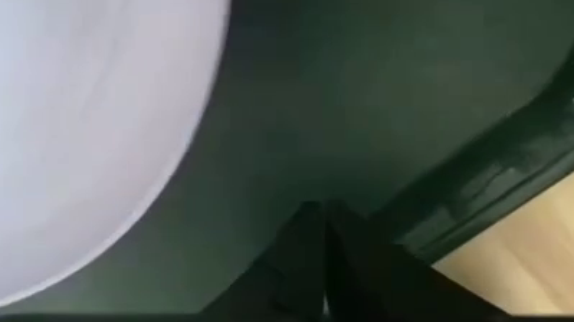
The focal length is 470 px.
(1) What's the z-distance of pixel x=158, y=201 from the camera?
Options: 36.2 cm | 71.9 cm | 142.9 cm | 18.2 cm
Solution: 18.2 cm
(2) From the camera's viewpoint, is pixel x=154, y=3 closer in than pixel x=525, y=216?
Options: Yes | No
Solution: Yes
(3) Find the depth of pixel x=117, y=187.
Options: 14.6 cm | 29.6 cm | 3.6 cm | 7.2 cm
Solution: 14.6 cm
(4) Find the depth of pixel x=392, y=74.
Options: 24.3 cm | 16.2 cm
Solution: 16.2 cm
(5) Camera-to-pixel x=522, y=111 range?
Options: 65.5 cm | 16.8 cm | 8.5 cm | 33.2 cm
Solution: 16.8 cm
(6) Does the gap between the lens and pixel x=427, y=299 exceed 10 cm?
Options: No | Yes
Solution: No
